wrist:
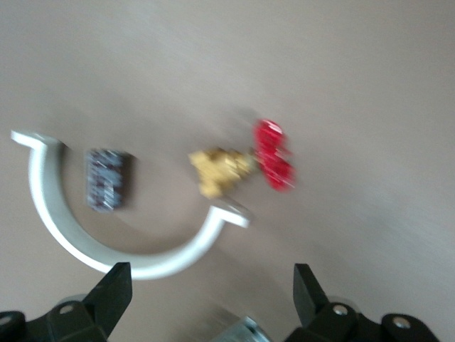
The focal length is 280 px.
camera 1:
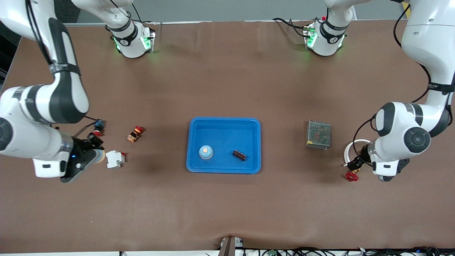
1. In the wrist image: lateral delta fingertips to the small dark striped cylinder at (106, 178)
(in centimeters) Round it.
My estimate is 9 cm left.
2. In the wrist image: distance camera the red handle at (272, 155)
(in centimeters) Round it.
I'd say 19 cm.
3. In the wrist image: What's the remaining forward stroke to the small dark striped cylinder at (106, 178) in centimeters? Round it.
Around 6 cm forward.
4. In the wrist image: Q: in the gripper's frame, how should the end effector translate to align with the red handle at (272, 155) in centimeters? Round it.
4 cm right and 7 cm up, then it's aligned.
